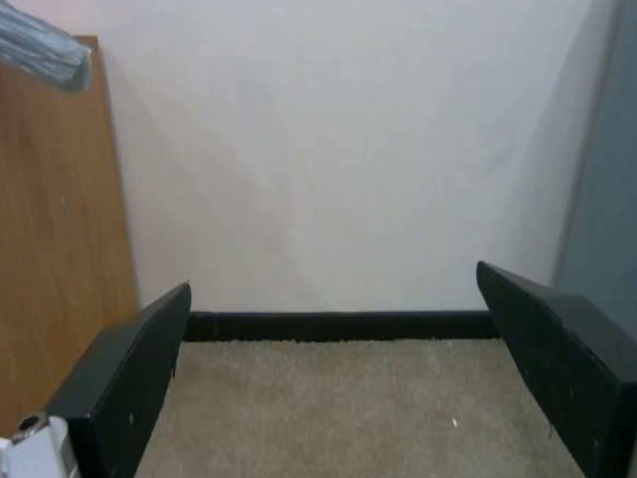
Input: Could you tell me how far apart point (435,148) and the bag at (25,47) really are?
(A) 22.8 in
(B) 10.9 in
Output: A
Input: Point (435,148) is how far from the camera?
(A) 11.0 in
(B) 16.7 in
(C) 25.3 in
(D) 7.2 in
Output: C
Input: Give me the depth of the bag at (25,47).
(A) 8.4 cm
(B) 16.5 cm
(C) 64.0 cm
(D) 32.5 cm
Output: D
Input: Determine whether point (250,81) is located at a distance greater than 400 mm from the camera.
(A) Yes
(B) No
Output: A
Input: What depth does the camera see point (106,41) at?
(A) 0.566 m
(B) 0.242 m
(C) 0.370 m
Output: A
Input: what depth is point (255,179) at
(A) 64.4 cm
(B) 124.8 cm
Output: A
